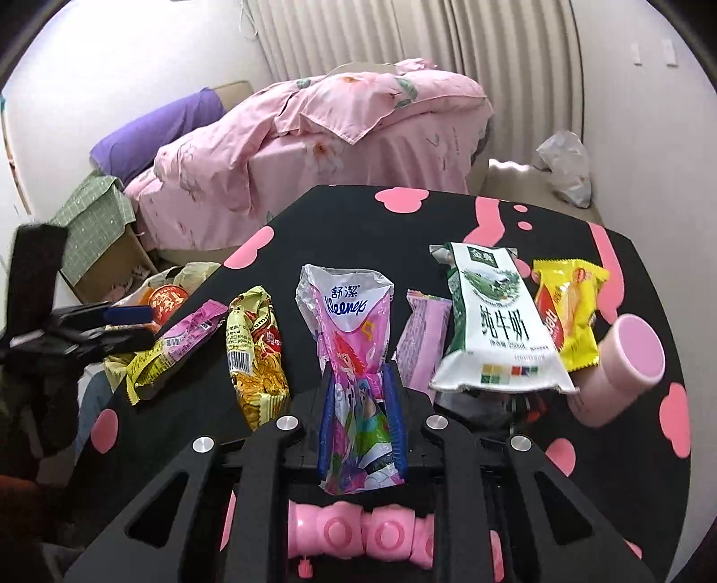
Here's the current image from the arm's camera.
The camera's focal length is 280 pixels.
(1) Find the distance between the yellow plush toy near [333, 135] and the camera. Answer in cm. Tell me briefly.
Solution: I can't tell, because I don't see any yellow plush toy.
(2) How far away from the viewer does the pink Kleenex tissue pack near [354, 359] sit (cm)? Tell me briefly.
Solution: It's roughly 11.3 centimetres from the lens.
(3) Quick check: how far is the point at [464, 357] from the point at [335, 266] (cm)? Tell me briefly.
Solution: The distance is about 17.7 centimetres.
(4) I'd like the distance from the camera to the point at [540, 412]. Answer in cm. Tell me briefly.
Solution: Around 12.4 centimetres.
